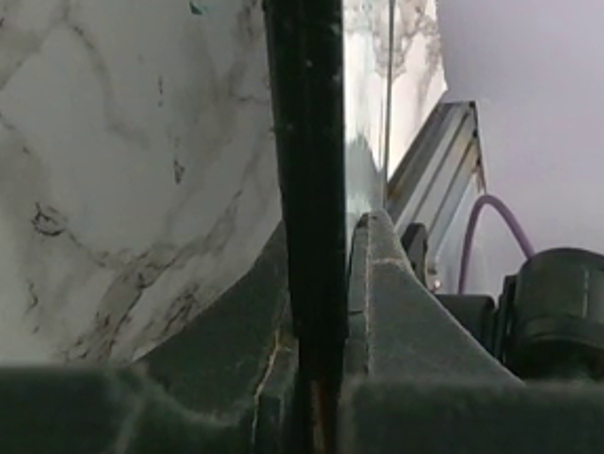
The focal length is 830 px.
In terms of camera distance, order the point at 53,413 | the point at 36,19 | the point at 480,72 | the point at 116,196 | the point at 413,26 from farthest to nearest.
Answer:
the point at 480,72, the point at 413,26, the point at 116,196, the point at 36,19, the point at 53,413

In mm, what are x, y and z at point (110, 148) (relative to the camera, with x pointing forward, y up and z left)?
(258, 25, 58)

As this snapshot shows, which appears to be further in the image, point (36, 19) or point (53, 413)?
point (36, 19)

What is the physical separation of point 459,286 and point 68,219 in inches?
20.53

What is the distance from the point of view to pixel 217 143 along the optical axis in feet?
1.05

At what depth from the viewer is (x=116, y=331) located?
263 mm

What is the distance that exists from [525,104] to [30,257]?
56.8cm

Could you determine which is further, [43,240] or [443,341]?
[43,240]

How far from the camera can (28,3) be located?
0.22 m

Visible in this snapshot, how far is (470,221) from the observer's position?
0.74m

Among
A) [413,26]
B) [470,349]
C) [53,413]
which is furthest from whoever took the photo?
[413,26]

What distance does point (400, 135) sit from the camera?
55.0cm

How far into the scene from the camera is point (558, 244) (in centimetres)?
77.2

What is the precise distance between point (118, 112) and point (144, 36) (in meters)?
0.03

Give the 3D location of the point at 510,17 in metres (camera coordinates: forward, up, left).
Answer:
(0.678, 0.179, -0.178)

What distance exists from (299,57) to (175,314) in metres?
0.24

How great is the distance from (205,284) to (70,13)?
0.12 m

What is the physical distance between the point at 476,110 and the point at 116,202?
527 millimetres

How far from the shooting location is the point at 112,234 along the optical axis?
0.26 metres

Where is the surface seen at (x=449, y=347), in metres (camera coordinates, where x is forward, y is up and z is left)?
(0.087, -0.012, -0.015)

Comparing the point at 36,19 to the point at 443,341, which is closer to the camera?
the point at 443,341

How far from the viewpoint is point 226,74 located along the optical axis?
1.063 ft

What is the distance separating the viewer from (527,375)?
1.427 ft
